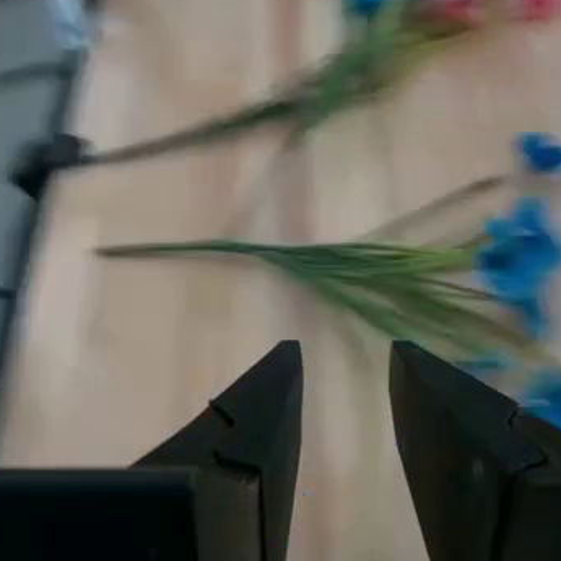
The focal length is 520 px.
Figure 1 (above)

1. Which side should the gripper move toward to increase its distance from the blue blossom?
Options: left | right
left
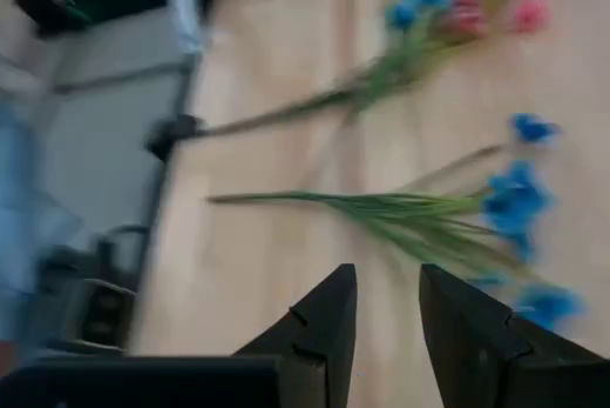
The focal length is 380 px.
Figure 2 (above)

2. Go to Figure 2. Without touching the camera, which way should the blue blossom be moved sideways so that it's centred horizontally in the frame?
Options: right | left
left
